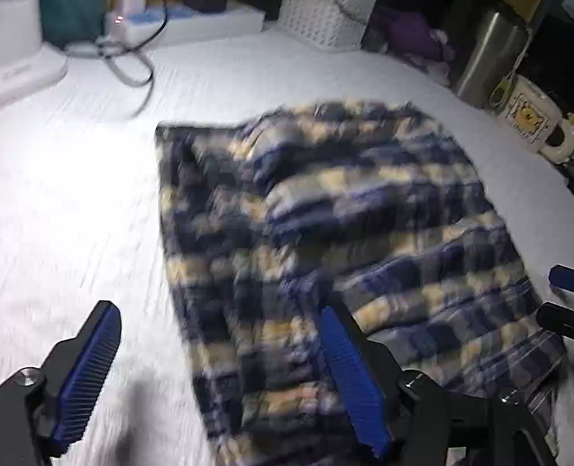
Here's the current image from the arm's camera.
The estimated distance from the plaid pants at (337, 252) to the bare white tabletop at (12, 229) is 6.5 inches.
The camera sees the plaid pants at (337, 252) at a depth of 6.5 inches.
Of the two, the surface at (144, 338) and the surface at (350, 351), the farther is the surface at (144, 338).
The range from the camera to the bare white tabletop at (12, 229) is 5.5 inches.
